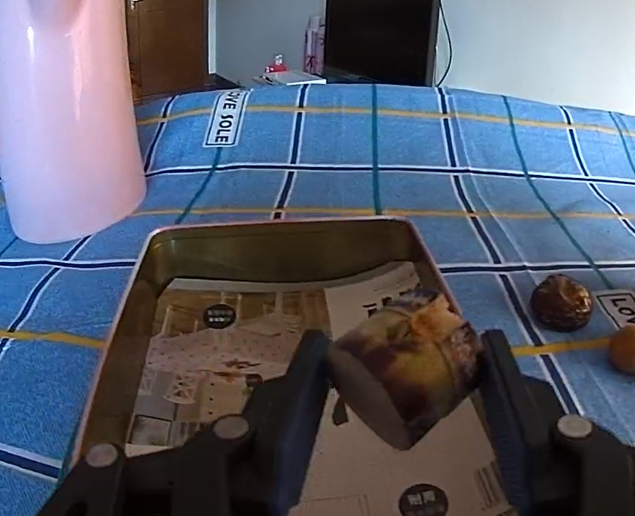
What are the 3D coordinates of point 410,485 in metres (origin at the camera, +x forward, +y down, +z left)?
(0.158, 0.091, -0.033)

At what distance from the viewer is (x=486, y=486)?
15.0 centimetres

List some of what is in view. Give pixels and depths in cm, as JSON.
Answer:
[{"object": "pink kettle", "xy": [63, 95], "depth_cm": 27.4}, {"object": "metal tin tray", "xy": [285, 234], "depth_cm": 25.5}, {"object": "blue checked tablecloth", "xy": [416, 168], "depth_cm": 41.1}]

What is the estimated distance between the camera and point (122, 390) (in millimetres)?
177

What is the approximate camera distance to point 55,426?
0.175 meters

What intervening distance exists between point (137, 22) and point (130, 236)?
4.168 meters

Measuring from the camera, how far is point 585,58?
1.142m

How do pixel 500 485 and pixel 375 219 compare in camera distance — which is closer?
pixel 500 485

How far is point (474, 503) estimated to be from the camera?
0.146m

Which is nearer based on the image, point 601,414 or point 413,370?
point 413,370

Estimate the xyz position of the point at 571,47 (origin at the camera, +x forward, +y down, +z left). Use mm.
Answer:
(1168, -696, -812)

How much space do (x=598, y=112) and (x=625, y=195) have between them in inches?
5.65

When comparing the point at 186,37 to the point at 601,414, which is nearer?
the point at 601,414

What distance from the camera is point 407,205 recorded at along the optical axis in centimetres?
36.1

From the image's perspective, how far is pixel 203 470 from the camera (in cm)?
7.1

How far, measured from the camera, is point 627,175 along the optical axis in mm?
413

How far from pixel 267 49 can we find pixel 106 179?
3.127 m

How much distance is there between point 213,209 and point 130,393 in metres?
0.198
